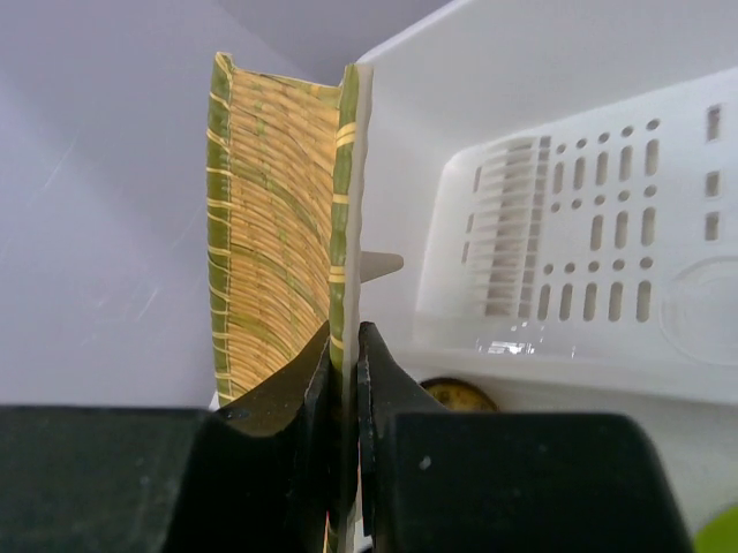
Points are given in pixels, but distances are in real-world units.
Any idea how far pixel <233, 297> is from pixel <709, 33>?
36 centimetres
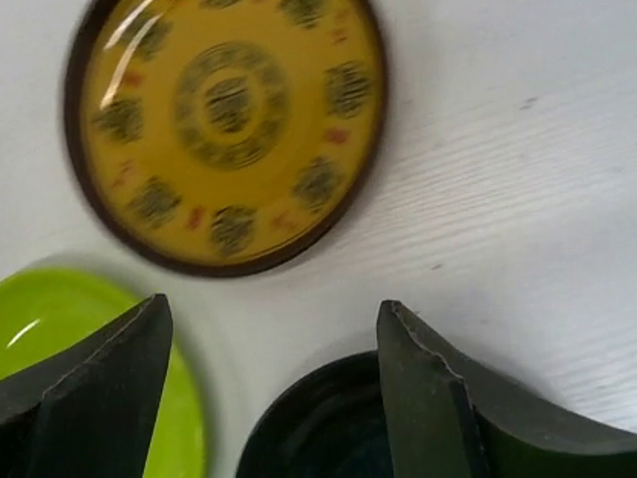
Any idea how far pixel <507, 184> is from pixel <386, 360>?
12 centimetres
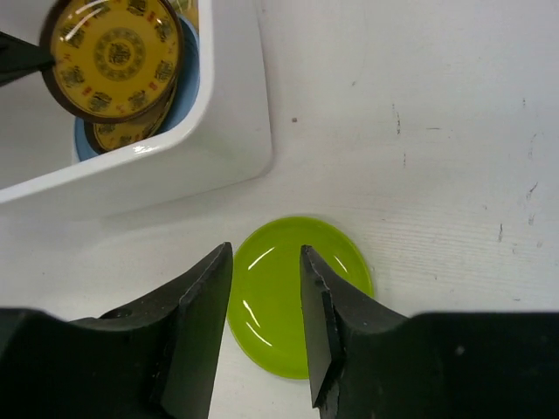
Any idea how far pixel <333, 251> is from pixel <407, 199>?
8 centimetres
